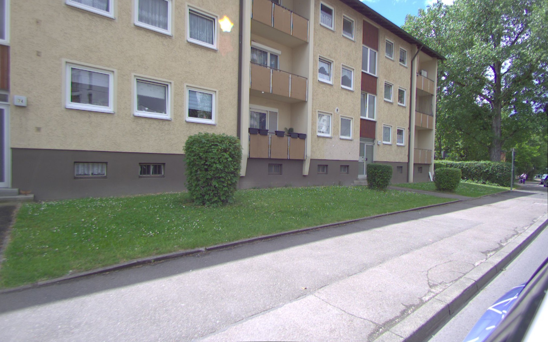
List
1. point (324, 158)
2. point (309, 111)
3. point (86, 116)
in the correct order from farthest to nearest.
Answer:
1. point (324, 158)
2. point (309, 111)
3. point (86, 116)

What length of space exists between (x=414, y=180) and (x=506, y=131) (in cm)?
1706

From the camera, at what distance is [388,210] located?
8.31 m

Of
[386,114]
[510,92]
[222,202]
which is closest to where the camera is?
[222,202]

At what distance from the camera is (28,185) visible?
748 centimetres

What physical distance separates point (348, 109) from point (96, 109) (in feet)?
40.6

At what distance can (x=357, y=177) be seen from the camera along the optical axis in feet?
55.3

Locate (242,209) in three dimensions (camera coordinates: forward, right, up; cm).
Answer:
(697, -69, -99)

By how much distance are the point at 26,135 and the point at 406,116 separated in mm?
20845

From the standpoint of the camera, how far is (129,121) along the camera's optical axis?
8.97 metres

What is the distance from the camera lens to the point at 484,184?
69.7ft

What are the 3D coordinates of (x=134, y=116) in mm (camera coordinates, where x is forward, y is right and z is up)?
(9040, -4352, 1557)

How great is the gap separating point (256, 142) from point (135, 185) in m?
4.97

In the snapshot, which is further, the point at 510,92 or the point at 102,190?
the point at 510,92

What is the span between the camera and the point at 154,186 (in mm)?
9519

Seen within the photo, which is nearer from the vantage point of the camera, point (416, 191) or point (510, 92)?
point (416, 191)

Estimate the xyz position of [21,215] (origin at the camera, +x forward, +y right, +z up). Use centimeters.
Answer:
(548, -481, -90)

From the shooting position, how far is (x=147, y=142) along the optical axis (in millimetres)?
9341

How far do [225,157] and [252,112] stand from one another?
6.64 metres

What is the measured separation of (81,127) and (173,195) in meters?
3.24

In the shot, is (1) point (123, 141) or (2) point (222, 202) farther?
(1) point (123, 141)

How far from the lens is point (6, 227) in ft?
15.9

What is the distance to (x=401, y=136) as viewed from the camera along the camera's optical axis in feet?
66.9
